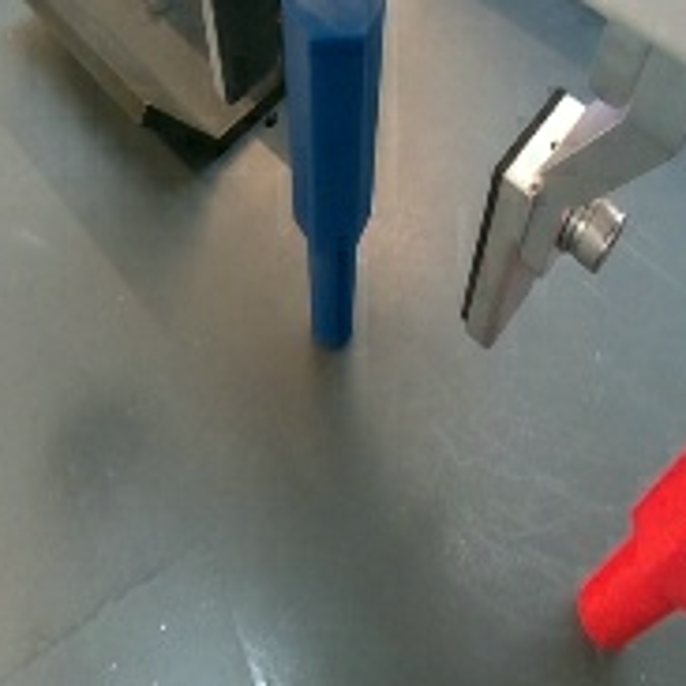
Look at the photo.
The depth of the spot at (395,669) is 16.5 centimetres.
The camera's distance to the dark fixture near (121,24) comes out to 26.3 centimetres.
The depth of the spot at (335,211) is 15.3 centimetres.
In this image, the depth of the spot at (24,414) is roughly 19.3 centimetres.
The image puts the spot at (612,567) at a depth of 15.1 centimetres.
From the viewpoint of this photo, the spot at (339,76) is 12.3 centimetres away.
